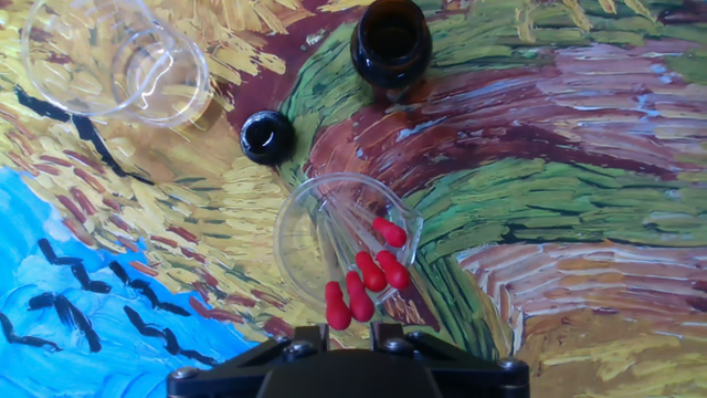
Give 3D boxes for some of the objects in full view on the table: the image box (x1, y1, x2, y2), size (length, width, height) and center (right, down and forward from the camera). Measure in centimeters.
black bottle cap: [241, 111, 296, 166]; [4.1, 3.9, 2.2]; [-6.7, -4.8, 39.8] cm

